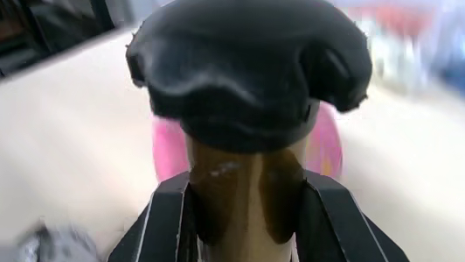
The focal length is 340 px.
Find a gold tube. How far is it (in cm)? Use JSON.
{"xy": [246, 192], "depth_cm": 7.3}
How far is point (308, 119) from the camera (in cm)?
6.6
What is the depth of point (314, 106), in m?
0.065
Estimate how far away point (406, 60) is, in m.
0.483
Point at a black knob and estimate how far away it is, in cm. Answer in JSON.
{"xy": [236, 60], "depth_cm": 5.8}
